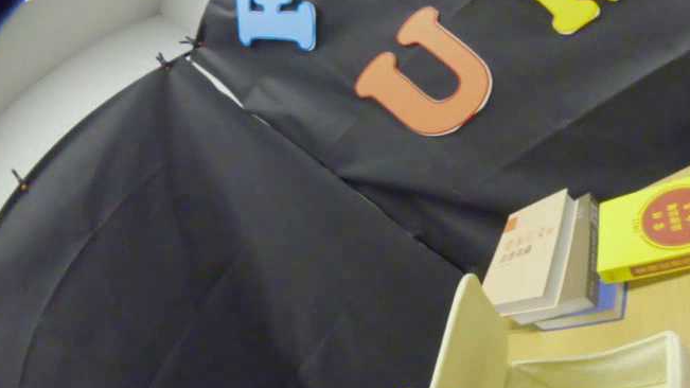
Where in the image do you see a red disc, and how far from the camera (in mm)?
[679, 223], 321 mm

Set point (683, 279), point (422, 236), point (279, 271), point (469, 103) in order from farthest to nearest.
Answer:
point (422, 236), point (279, 271), point (469, 103), point (683, 279)

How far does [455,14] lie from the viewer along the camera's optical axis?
662mm

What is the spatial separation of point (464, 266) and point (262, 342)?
709 millimetres

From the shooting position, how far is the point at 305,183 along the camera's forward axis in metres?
1.11

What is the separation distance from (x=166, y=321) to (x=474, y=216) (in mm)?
972

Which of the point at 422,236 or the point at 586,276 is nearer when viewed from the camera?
the point at 586,276

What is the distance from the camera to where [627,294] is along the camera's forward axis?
385mm

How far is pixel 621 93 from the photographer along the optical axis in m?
0.52

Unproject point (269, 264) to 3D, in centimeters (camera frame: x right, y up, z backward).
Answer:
(-22.9, -22.6, -97.3)

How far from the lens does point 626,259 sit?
367 mm

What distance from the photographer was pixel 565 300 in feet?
1.35

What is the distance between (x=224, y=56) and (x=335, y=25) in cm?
57.9

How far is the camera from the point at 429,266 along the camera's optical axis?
3.353ft

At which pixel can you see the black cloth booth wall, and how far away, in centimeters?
(215, 268), 93.8 centimeters

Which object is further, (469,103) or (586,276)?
(469,103)

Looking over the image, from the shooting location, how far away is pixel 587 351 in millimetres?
372

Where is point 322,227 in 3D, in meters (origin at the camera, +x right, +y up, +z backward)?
(-0.070, -0.114, -1.046)

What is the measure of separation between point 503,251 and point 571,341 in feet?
0.87
